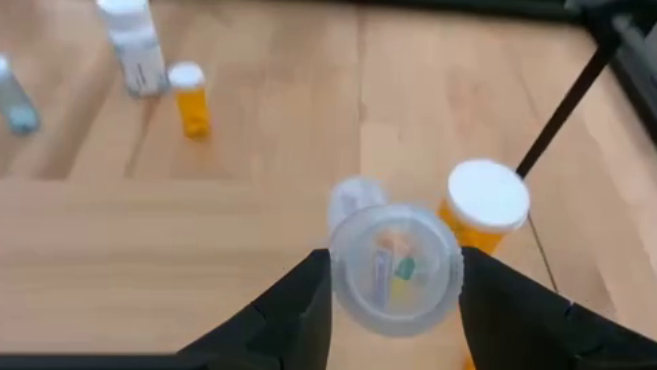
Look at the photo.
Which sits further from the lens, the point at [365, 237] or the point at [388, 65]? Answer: The point at [388, 65].
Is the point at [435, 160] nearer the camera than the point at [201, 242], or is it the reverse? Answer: The point at [201, 242].
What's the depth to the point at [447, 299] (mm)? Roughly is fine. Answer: 98 millimeters.
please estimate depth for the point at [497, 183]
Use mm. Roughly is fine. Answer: 233 millimeters.
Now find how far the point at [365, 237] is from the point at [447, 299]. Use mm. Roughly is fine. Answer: 24 millimeters.
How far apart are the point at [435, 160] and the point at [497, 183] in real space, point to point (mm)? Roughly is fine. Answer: 159 millimeters.
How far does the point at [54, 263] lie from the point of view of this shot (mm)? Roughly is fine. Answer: 259 millimeters.
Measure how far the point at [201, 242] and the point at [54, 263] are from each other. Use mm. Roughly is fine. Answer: 82 millimeters.
